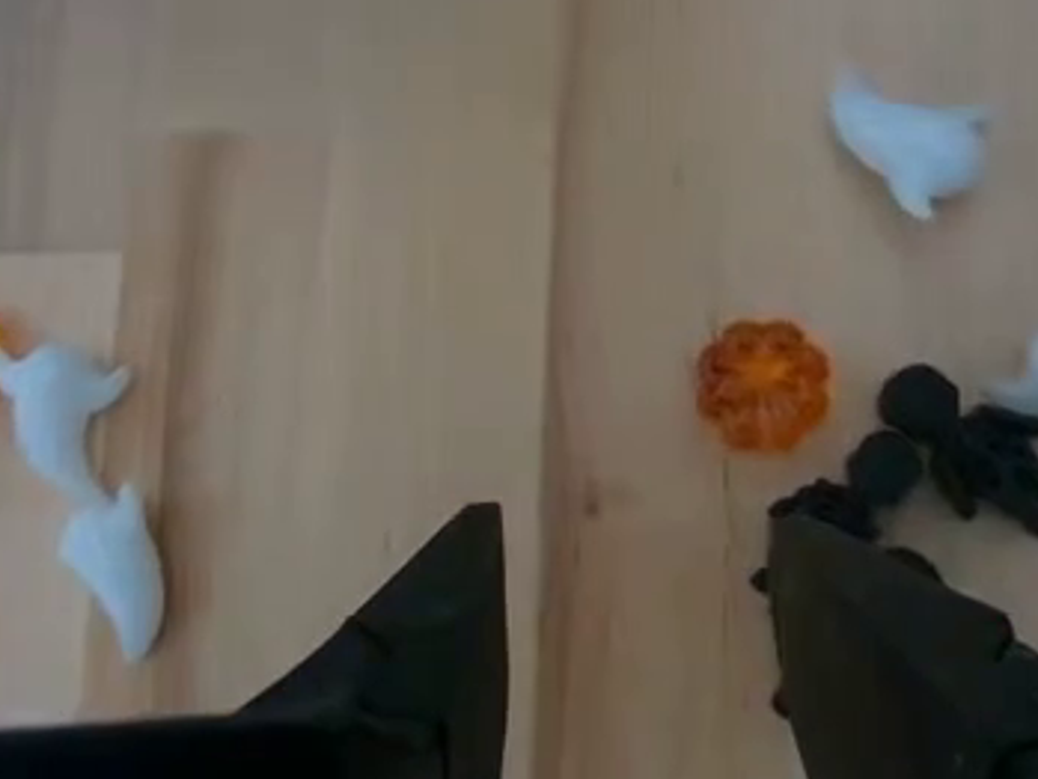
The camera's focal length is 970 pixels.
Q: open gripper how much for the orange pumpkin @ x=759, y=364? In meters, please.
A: It's about 0.022 meters across.
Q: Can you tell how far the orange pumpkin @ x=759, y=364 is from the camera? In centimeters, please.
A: 16.4 centimeters from the camera.
